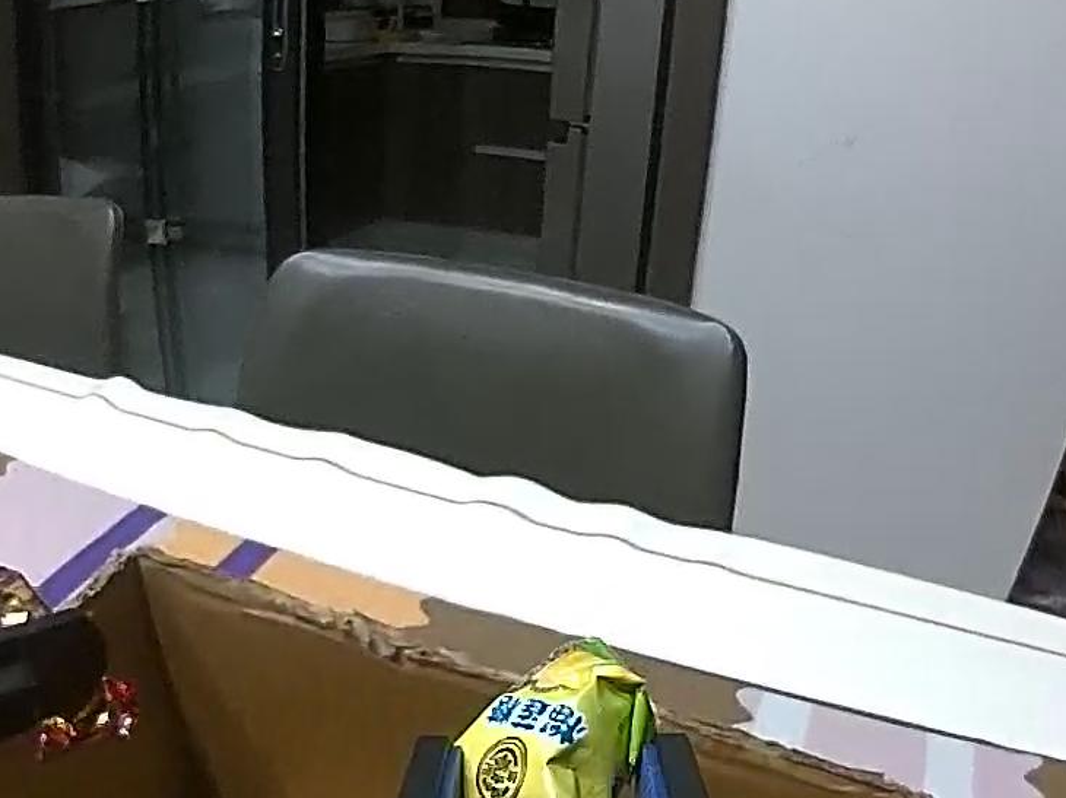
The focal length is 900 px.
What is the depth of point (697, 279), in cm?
122.4
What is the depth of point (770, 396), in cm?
127.3
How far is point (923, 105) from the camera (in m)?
0.990
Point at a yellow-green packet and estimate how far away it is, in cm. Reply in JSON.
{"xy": [555, 771], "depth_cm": 10.4}
